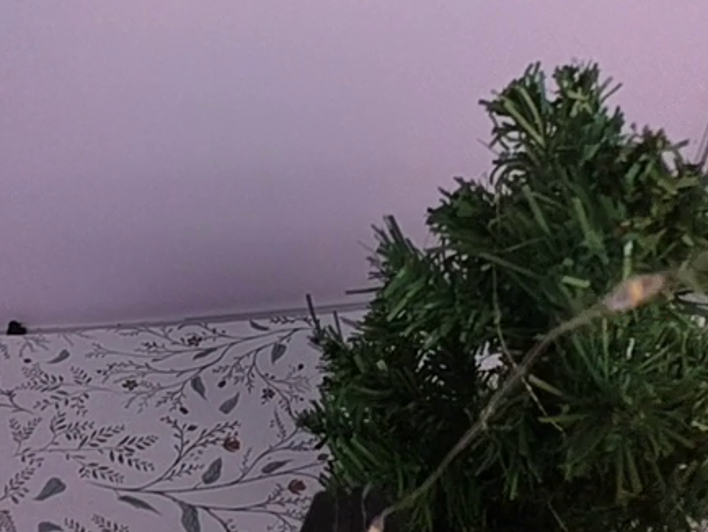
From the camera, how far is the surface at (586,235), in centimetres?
13.9 cm
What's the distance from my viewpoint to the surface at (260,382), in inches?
22.2 in
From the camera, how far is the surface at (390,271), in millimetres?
200 mm
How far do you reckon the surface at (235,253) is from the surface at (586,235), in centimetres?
51.5 cm
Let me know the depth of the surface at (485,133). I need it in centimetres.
62.3 cm
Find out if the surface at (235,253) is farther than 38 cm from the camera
Yep
